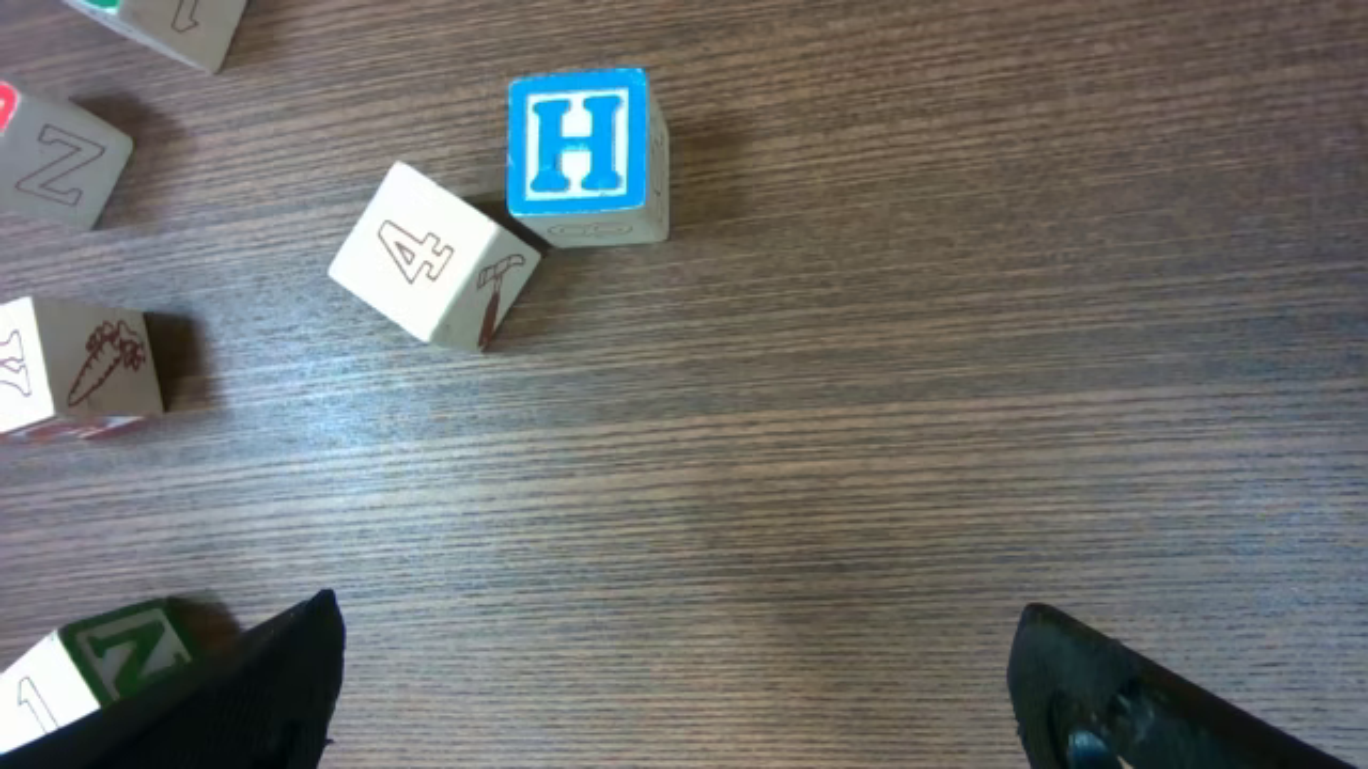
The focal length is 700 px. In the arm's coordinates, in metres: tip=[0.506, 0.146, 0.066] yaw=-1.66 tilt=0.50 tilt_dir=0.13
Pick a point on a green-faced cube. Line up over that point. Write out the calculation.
Green-faced cube: pixel (125, 648)
Going straight down, the gripper lands at: (715, 543)
Error right in the picture ≈ -0.145 m
Error up in the picture ≈ -0.028 m
Picture right, in the arm's axes = (cos(yaw), sin(yaw)) = (cos(-1.66), sin(-1.66)) = (-0.089, -0.996)
Picture up, in the arm's axes = (-sin(yaw), cos(yaw)) = (0.996, -0.089)
Move = error right × picture right + error up × picture up = -0.145 × (-0.089, -0.996) + (-0.028) × (0.996, -0.089) = (-0.015, 0.147) m
Target = tip + move = (0.506, 0.146) + (-0.015, 0.147) = (0.491, 0.293) m
Distance to move = √((-0.015)² + 0.147²) = 0.148 m
Lined up already (within 0.02 m)? 0.148 ≥ 0.02, so no
